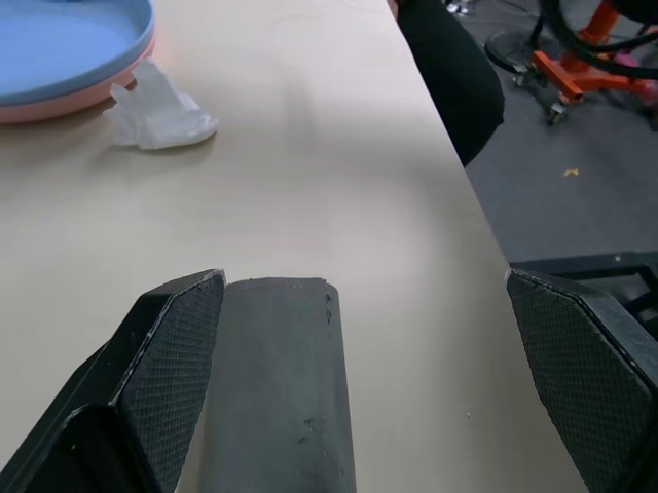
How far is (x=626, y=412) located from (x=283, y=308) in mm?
135

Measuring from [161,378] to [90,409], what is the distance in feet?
0.04

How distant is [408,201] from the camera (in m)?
0.28

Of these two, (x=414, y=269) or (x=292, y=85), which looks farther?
(x=292, y=85)

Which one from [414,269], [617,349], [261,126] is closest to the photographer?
[617,349]

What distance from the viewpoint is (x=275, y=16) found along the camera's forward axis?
0.43 metres

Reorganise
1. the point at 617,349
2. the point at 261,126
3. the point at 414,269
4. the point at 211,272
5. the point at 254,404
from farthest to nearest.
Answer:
1. the point at 261,126
2. the point at 414,269
3. the point at 254,404
4. the point at 211,272
5. the point at 617,349

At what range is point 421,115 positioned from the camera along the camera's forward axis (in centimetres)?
34.3

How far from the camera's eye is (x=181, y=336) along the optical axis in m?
0.07

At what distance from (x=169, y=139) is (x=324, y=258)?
142 mm

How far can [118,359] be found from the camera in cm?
6.1

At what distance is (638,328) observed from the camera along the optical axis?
0.07 m

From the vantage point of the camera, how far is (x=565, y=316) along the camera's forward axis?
0.248 feet

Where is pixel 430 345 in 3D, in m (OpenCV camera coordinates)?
(0.053, 0.051, 0.213)

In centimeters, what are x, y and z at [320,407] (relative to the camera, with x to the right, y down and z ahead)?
(-0.3, 6.1, 15.3)

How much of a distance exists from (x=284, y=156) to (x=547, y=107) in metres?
1.35

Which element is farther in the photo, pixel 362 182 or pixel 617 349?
pixel 362 182

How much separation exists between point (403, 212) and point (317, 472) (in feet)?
0.58

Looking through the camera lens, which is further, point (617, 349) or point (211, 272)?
point (211, 272)

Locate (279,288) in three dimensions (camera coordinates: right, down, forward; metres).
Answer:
(-0.023, 0.018, 0.186)

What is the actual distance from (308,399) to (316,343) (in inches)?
0.96

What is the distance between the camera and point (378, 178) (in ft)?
0.96

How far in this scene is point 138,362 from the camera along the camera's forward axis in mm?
60
